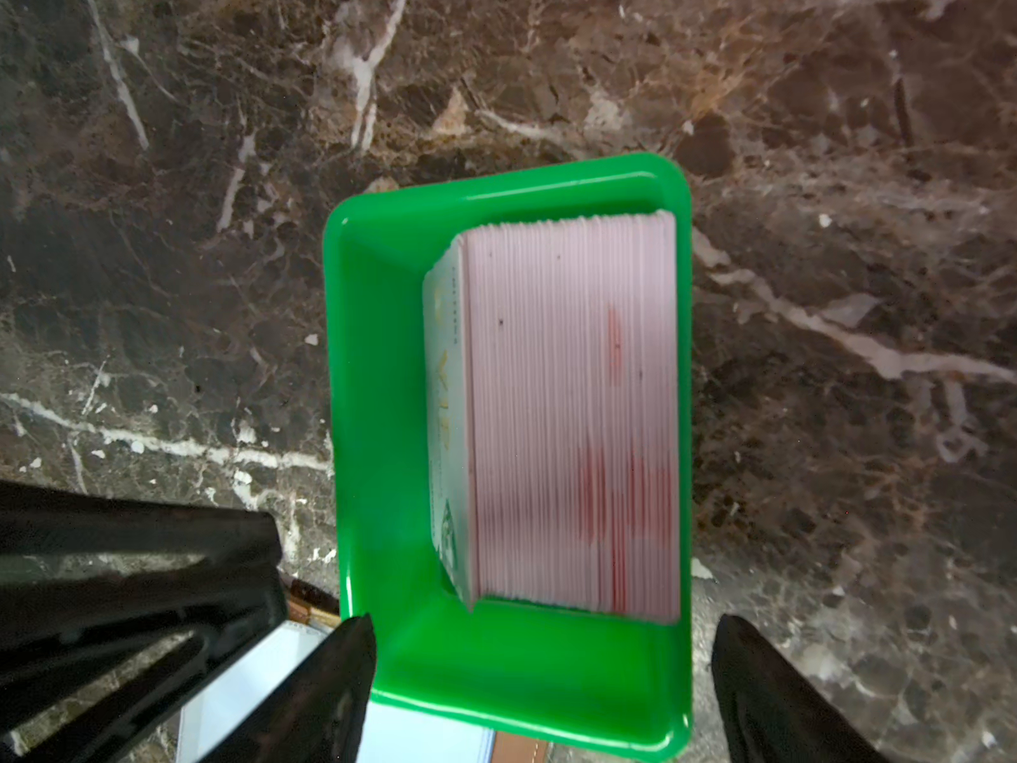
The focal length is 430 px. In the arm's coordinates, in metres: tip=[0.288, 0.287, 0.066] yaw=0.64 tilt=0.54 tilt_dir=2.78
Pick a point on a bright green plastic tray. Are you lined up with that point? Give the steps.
Bright green plastic tray: pixel (389, 396)
Where the gripper would land: (546, 620)
Gap right in the image ≈ -0.056 m
Gap up in the image ≈ 0.049 m
Image right, in the arm's axes = (cos(yaw), sin(yaw)) = (cos(0.64), sin(0.64)) = (0.802, 0.597)
Image up, in the arm's axes = (-sin(yaw), cos(yaw)) = (-0.597, 0.802)
Move = gap right · image right + gap up · image up = -0.056 · (0.802, 0.597) + 0.049 · (-0.597, 0.802) = (-0.074, 0.006) m
Goal = tip + move = (0.288, 0.287) + (-0.074, 0.006) = (0.214, 0.293) m
Length of the move = √((-0.074)² + 0.006²) = 0.074 m
Lined up (within 0.02 m)? 0.074 ≥ 0.02, so no
